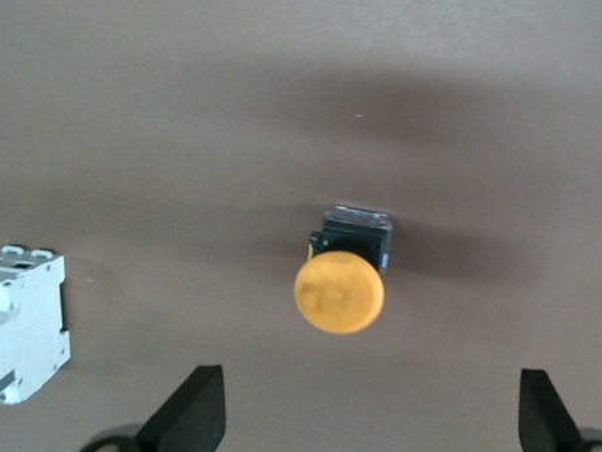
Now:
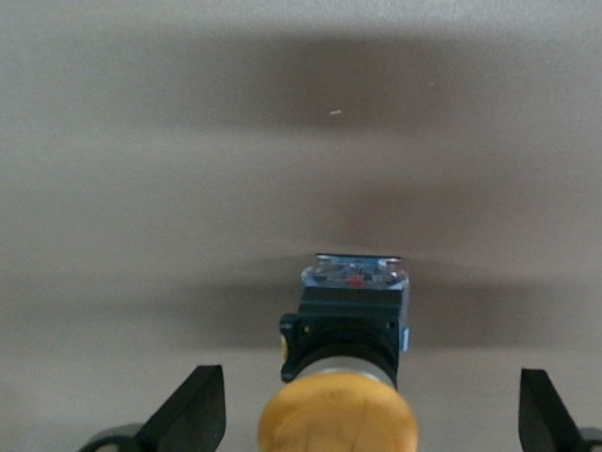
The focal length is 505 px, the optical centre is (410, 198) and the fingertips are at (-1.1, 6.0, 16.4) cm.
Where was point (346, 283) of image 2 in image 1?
[352, 222]
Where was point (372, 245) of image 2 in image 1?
[372, 204]
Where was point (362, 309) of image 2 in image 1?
[360, 235]
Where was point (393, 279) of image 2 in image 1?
[382, 224]
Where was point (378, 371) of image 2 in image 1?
[367, 261]
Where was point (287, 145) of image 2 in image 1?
[325, 134]
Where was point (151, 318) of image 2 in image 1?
[221, 232]
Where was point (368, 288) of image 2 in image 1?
[366, 226]
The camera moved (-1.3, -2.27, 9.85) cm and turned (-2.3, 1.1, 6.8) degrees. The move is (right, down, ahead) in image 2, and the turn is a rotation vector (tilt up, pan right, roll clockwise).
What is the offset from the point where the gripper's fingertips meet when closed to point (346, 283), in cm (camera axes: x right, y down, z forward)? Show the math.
In image 1: (352, 222)
Lens distortion: small
With the camera's turn undone = (352, 222) rotated by (2.3, -1.1, -6.8) degrees = (344, 209)
Shift in y = 209 - 283 = -74 px
Pixels from centre = 209 - 198 = 11 px
Depth = (focal length * move down - pixels from centre * move ahead) / shift = (505 * (-2.27) - 11 * 9.85) / (-74) = (-1146.35 - 108.35) / (-74) = -1254.7 / (-74) = 17.0 cm
Right of the camera = (x - centre x) * depth / focal length = (346 - 410) * 17.0 / 505 = -2.2 cm
Down from the camera = (y - centre y) * depth / focal length = (283 - 198) * 17.0 / 505 = 2.9 cm
Offset = (right, down, depth) - fingertips = (-2.2, 2.9, 17.0) - (-1.1, 6.0, 16.4) = (-1.1, -3.1, 0.6) cm
Between the fingers? no
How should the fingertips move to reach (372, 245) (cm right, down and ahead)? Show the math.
In image 1: (372, 204)
Lens distortion: small
With the camera's turn undone = (372, 204) rotated by (2.3, -1.1, -6.8) degrees = (362, 189)
Shift in y = 189 - 245 = -56 px
Pixels from centre = 189 - 198 = -9 px
Depth = (focal length * move down - pixels from centre * move ahead) / shift = (505 * (-2.27) - (-9) * 9.85) / (-56) = (-1146.35 - (-88.65)) / (-56) = -1057.7 / (-56) = 18.9 cm
Right of the camera = (x - centre x) * depth / focal length = (372 - 410) * 18.9 / 505 = -1.4 cm
Down from the camera = (y - centre y) * depth / focal length = (245 - 198) * 18.9 / 505 = 1.8 cm
Offset = (right, down, depth) - fingertips = (-1.4, 1.8, 18.9) - (-1.1, 6.0, 16.4) = (-0.3, -4.2, 2.5) cm
Between the fingers? no
